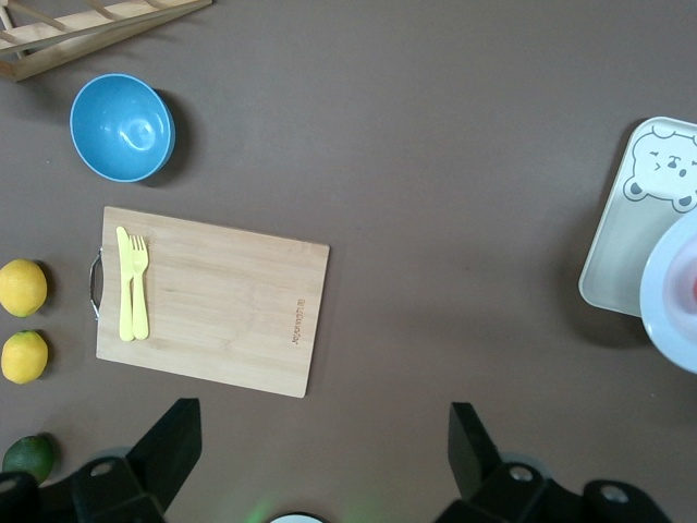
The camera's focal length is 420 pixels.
Estimate the distance from the camera to the spot at pixel <64, 402>. (Unit: mm) 679mm
How long would a straight line from the spot at pixel <358, 25> to the spot at pixel <535, 363> be? (Unit: mm) 539mm
does the spot at pixel <591, 399> exceed 400mm in distance from the camera Yes
Compute the depth of the spot at pixel <542, 134> in camera coordinates. (Unit: mm) 569mm
Let me know the depth of the spot at pixel <105, 192>. (Unit: mm) 611mm
Say the depth of the spot at pixel <358, 25>. (Unit: mm) 554mm
